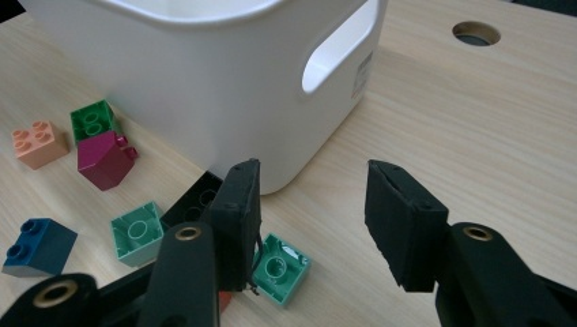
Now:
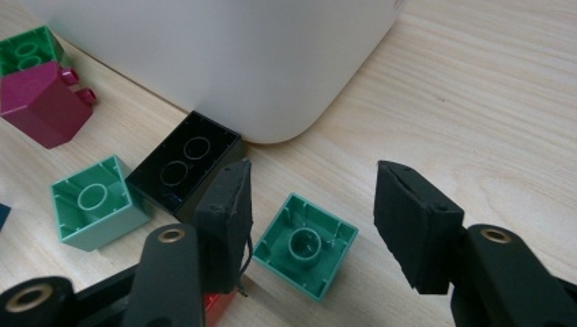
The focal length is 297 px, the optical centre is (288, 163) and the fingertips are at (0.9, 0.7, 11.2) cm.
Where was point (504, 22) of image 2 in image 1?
[443, 101]
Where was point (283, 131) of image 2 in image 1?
[272, 182]
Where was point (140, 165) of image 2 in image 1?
[170, 209]
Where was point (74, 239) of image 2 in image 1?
[125, 258]
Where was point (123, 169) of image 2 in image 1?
[158, 211]
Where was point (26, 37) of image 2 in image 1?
[91, 108]
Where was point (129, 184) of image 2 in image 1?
[162, 222]
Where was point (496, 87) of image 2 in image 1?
[429, 155]
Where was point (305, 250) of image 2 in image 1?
[278, 271]
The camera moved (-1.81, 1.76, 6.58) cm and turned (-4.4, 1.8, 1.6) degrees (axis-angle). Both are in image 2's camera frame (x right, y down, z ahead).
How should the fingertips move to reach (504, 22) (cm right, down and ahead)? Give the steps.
Same point in image 1: (443, 101)
Lens distortion: small
Without the rotation = (443, 101) rotated by (4.4, -1.8, -1.6) degrees = (432, 74)
Parallax in x = 432 − 504 = -72 px
Pixels from centre = 432 − 288 = 144 px
Depth = (focal length × move right − pixels from centre × move ahead) ÷ parallax = (297 × (-1.81) − 144 × 6.58) ÷ (-72) = (-537.57 − 947.52) ÷ (-72) = -1485.09 ÷ (-72) = 20.6 cm
Right of the camera ≈ 15.1 cm
Down from the camera ≈ -9.9 cm
Offset = (right, down, depth) − fingertips = (15.1, -9.9, 20.6) − (0.9, 0.7, 11.2) = (14.2, -10.6, 9.4) cm
Would closing now pinch that exact spot? no
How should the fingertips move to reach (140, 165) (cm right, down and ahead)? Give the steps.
Same point in image 1: (170, 209)
Lens distortion: small
Without the rotation = (170, 209) rotated by (4.4, -1.8, -1.6) degrees = (161, 190)
Parallax in y = 190 − 165 = 25 px
Pixels from centre = 190 − 163 = 27 px
Depth = (focal length × move down − pixels from centre × move ahead) ÷ parallax = (297 × 1.76 − 27 × 6.58) ÷ 25 = (522.72 − 177.66) ÷ 25 = 345.06 ÷ 25 = 13.8 cm
Right of the camera = (x − centre x) × depth ÷ focal length = (140 − 288) × 13.8 ÷ 297 = -6.9 cm
Down from the camera = (y − centre y) × depth ÷ focal length = (165 − 163) × 13.8 ÷ 297 = 0.1 cm
Offset = (right, down, depth) − fingertips = (-6.9, 0.1, 13.8) − (0.9, 0.7, 11.2) = (-7.8, -0.6, 2.6) cm
Would closing now pinch that exact spot? no
